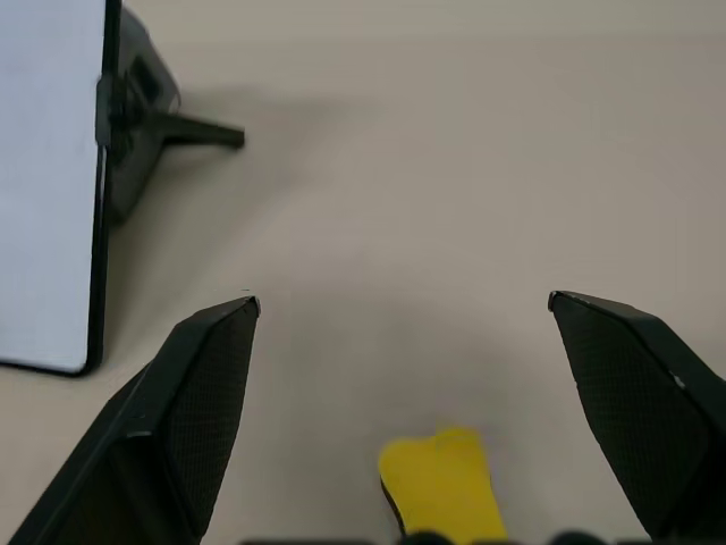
am i right that the surface at <498, 502> is further from camera than the surface at <158, 99>
1: No 2: Yes
1

How much distance lies between the surface at <702, 525> and the surface at <622, 443>, point to point?
1.7cm

Camera distance of the surface at <357, 492>?
1: 26.0cm 2: 16.7cm 3: 10.7cm
2

which one closer to camera, the surface at <702, 525> or the surface at <68, 229>?
1: the surface at <702, 525> 2: the surface at <68, 229>
1

depth from camera for the surface at <622, 443>
1: 4.9cm 2: 7.7cm
2

